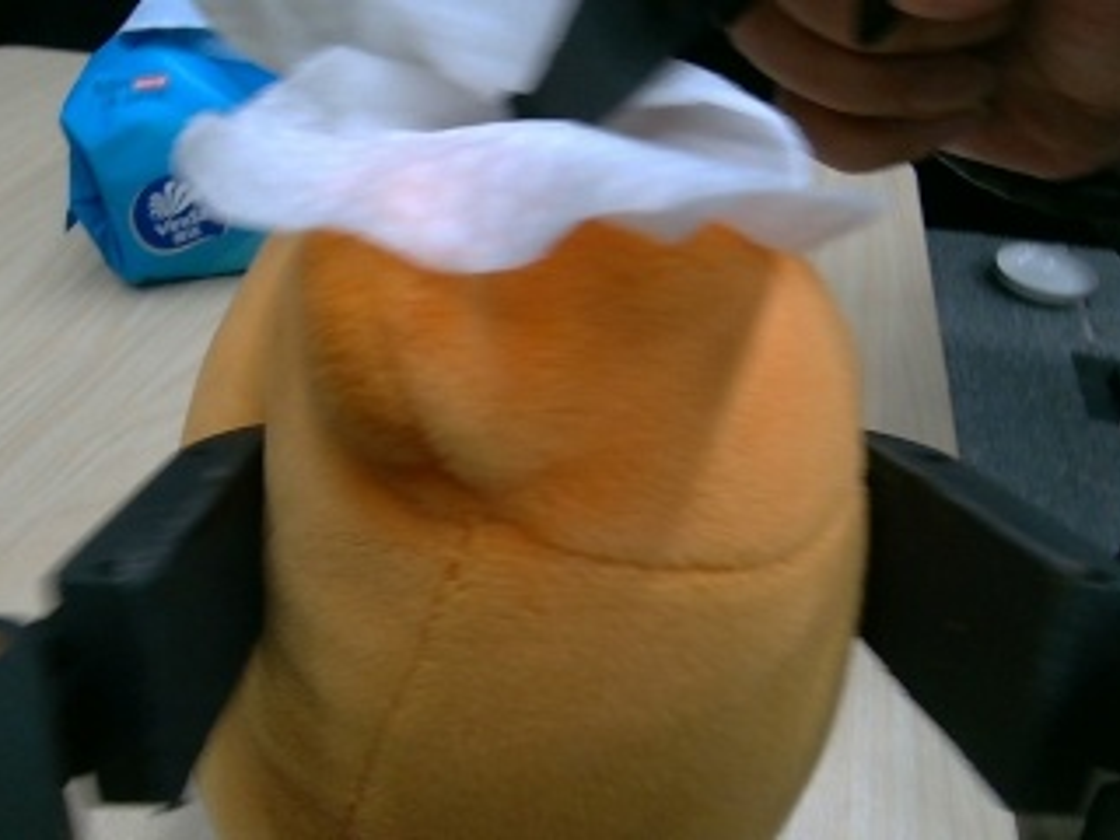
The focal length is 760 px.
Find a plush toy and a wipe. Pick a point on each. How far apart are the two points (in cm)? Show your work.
Plush toy: pixel (565, 512), depth ≈ 6.9 cm
Wipe: pixel (162, 75), depth ≈ 27.2 cm
Gap in the image plane ≈ 18.2 cm
Depth gap = 27.2 − 6.9 = 20.3 cm
Distance = √(gap in the image plane² + depth gap²) = √(18.2² + 20.3²) = 27.3 cm
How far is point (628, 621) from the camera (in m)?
0.068
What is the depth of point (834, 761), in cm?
16.9
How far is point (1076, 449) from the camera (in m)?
1.089
